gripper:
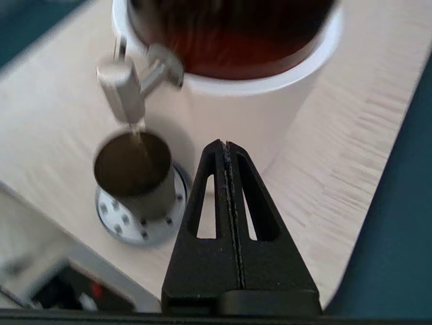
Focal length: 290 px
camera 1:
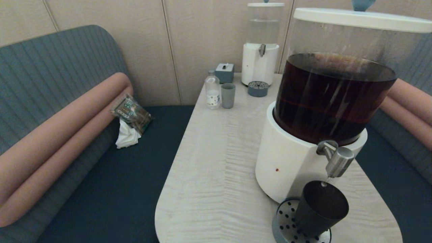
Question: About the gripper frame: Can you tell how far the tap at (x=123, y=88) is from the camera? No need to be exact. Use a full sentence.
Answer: The image puts the tap at (x=123, y=88) at a depth of 18 cm.

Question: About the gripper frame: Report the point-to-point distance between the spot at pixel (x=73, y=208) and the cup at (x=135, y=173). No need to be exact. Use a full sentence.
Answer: The segment joining the spot at pixel (x=73, y=208) and the cup at (x=135, y=173) has a length of 20 cm.

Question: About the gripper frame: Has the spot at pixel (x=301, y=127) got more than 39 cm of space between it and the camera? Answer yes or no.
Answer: Yes

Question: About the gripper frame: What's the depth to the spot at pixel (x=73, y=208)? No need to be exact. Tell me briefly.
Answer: The spot at pixel (x=73, y=208) sits 41 cm from the camera.

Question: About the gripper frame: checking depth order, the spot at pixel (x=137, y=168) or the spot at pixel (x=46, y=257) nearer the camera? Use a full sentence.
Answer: Between the spot at pixel (x=137, y=168) and the spot at pixel (x=46, y=257), the one closer to the camera is the spot at pixel (x=137, y=168).

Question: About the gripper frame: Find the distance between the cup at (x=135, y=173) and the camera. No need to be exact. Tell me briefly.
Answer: The depth of the cup at (x=135, y=173) is 27 cm.

